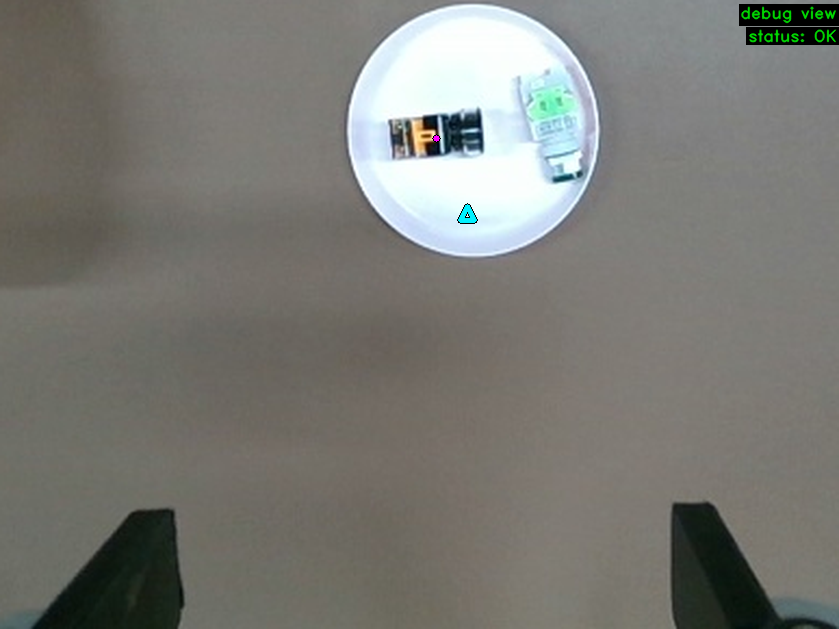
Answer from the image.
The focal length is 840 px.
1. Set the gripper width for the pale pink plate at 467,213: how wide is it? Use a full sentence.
The true width of the pale pink plate at 467,213 is 7.2 inches.
